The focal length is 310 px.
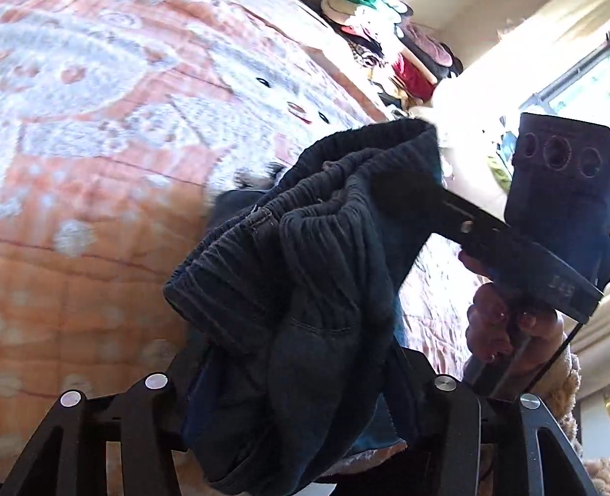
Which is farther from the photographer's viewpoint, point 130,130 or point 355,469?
point 355,469

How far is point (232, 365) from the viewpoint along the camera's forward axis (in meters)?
0.105

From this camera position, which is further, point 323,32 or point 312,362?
point 323,32

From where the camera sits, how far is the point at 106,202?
6.16 inches

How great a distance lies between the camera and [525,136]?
0.159 metres

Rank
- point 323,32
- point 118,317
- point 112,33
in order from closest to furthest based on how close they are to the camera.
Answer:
point 118,317 < point 112,33 < point 323,32

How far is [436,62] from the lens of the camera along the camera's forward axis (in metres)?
1.663

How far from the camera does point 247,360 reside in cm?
10.4

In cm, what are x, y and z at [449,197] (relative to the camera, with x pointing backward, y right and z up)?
(-10.9, 5.7, 2.0)

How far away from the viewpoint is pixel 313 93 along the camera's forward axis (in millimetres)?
467

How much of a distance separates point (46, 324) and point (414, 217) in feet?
0.591

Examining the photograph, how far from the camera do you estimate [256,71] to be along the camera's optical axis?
1.283ft

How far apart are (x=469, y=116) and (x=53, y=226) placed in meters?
2.101

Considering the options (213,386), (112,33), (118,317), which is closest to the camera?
(213,386)

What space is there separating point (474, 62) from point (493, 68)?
188mm

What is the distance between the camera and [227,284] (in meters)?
0.101

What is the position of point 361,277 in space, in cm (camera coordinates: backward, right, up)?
(-9.8, 1.8, -1.0)

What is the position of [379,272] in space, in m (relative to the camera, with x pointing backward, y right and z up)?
(-0.100, 0.025, -0.008)

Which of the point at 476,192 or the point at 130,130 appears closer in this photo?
the point at 130,130

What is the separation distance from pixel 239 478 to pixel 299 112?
0.416 metres

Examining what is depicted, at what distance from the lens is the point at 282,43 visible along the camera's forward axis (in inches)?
23.60

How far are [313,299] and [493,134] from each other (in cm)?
231.8

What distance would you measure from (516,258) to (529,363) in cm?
13.9
